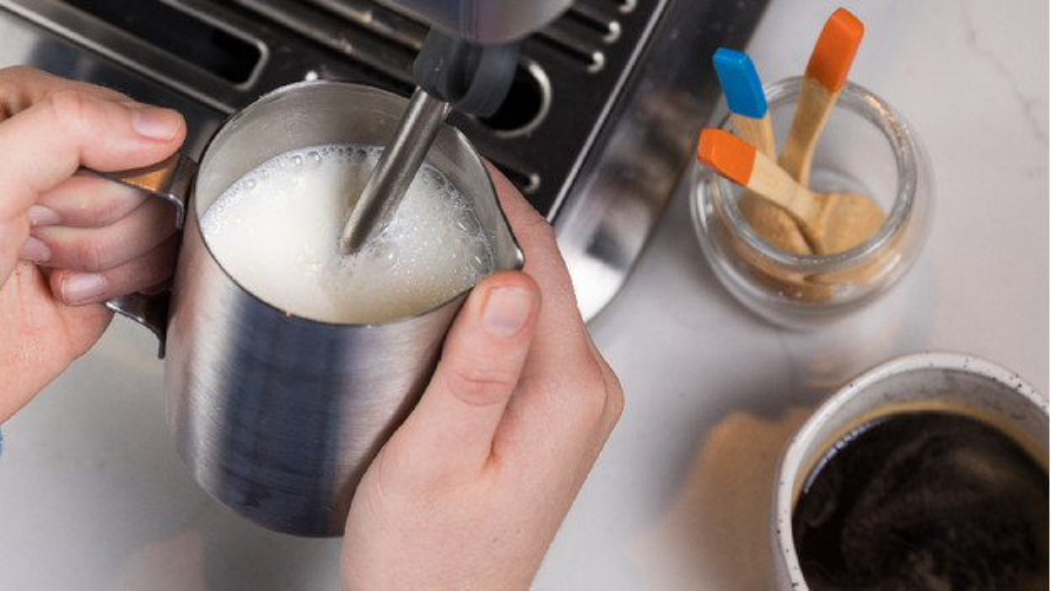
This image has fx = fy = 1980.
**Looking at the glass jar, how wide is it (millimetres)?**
75

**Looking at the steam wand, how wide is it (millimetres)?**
9

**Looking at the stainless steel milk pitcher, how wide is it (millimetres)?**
85

